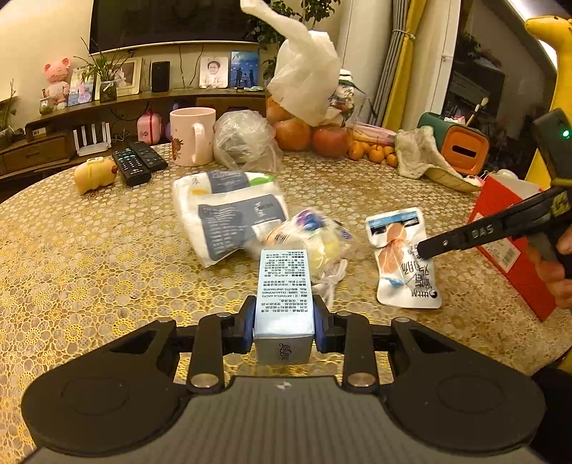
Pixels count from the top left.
After img = np.flipud(img), which side of the yellow pig toy is the white tissue pack on, left or right?
right
If the arm is centered on the pouch and needs to be centered on the yellow pig toy, does it move left or right in the camera view?
left
In the camera image, which way does the gripper travel when it goes straight from the pouch over to the pink mug: left or right?
left
Should a planner that only sees the left half of the picture be able to grasp the cloth at 422,154?
no
